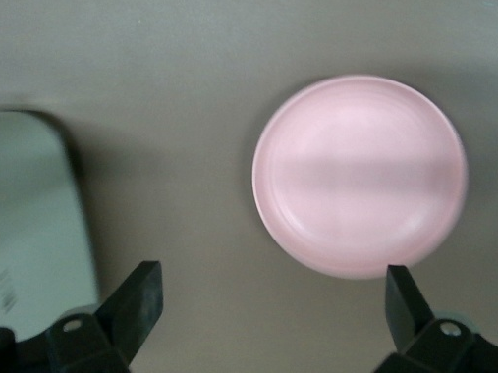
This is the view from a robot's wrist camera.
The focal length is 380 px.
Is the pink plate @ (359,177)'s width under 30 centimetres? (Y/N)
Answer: Y
